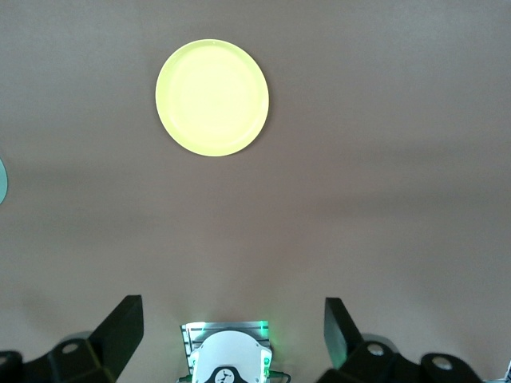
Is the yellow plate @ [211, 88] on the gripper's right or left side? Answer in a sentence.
Measured against the claw, the yellow plate @ [211, 88] lies left.
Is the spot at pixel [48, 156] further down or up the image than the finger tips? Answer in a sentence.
In the image, the spot at pixel [48, 156] appears further up.
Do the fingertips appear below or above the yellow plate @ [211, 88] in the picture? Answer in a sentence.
In the picture, the fingertips are below the yellow plate @ [211, 88].
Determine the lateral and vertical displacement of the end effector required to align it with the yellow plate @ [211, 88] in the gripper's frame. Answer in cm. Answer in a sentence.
The in-plane displacement from the gripper axis to the yellow plate @ [211, 88] amounts to 6.1 centimeters to the left and 19.1 centimeters up.
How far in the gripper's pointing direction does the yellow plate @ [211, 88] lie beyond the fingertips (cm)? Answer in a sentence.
Along the gripper's pointing direction, the yellow plate @ [211, 88] lies ahead of the fingertips by 37.2 centimeters.
